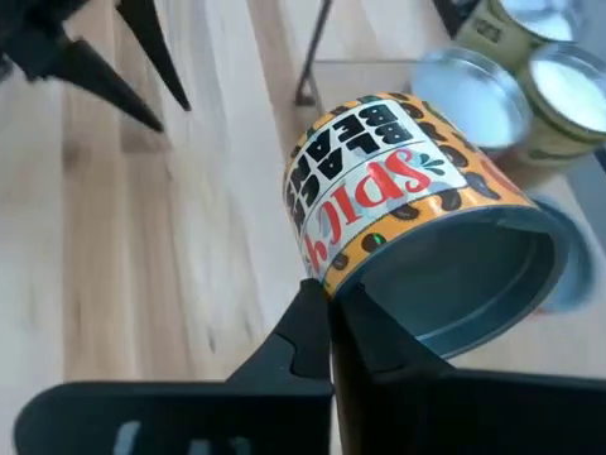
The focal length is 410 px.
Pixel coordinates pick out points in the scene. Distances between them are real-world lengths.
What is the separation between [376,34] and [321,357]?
0.445 meters

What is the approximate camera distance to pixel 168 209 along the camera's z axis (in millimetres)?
306

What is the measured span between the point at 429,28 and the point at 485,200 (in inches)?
17.48

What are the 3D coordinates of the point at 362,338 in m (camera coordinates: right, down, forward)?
(0.011, 0.020, 0.074)

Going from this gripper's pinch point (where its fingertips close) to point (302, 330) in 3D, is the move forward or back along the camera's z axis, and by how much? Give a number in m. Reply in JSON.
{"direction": "back", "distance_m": 0.033}

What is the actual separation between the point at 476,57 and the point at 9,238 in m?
0.319

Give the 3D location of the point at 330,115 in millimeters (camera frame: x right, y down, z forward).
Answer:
(8, -34, 125)

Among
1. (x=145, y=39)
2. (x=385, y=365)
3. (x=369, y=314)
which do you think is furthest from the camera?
(x=145, y=39)

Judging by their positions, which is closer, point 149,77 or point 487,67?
point 487,67

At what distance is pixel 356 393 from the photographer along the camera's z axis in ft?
0.232

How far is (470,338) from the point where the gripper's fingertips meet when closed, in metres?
0.051

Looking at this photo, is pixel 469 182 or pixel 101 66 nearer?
pixel 469 182

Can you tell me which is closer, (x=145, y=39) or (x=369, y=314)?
(x=369, y=314)

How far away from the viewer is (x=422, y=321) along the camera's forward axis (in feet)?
0.419

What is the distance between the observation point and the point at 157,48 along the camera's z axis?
0.232 meters

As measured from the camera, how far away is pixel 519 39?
10.58 inches

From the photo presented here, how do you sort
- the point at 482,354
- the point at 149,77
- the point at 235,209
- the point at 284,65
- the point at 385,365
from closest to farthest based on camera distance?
1. the point at 385,365
2. the point at 482,354
3. the point at 235,209
4. the point at 149,77
5. the point at 284,65

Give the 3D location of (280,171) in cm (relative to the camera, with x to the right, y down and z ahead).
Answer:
(-1.9, -4.7, 34.4)

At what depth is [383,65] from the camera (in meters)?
0.359

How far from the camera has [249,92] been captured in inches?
14.57

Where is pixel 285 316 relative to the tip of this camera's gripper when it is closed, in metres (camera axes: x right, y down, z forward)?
(-0.008, -0.002, -0.027)

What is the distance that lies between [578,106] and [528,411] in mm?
258

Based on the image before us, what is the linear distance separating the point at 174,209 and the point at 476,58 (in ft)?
0.732

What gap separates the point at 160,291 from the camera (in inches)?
11.03

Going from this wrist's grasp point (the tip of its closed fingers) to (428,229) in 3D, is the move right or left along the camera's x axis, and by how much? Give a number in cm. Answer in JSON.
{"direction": "right", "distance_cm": 2.3}

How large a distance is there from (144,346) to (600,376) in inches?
12.02

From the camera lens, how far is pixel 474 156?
0.106m
